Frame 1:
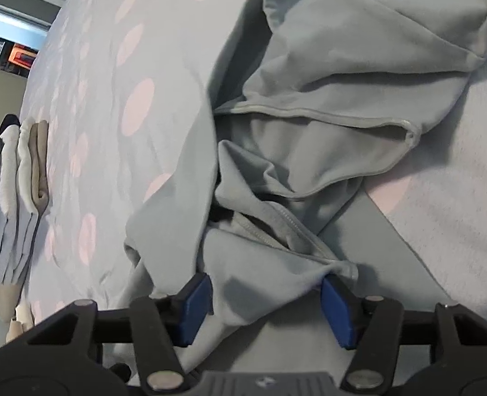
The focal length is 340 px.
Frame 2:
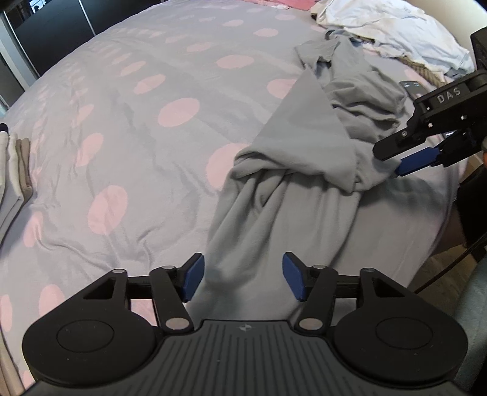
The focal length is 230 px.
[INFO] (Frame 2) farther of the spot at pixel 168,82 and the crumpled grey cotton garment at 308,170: the spot at pixel 168,82
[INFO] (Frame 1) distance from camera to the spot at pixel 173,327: 9.4 centimetres
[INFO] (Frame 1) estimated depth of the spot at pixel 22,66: 324.8 centimetres
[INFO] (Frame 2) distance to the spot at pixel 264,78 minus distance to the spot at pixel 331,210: 15.3 centimetres
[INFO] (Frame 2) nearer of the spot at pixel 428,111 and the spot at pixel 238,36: the spot at pixel 428,111
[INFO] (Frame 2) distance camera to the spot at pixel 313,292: 8.3 centimetres
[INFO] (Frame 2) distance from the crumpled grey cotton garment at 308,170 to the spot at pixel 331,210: 4.7 centimetres
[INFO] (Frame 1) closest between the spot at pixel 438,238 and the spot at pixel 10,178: the spot at pixel 438,238
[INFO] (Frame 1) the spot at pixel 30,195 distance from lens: 59.0 centimetres
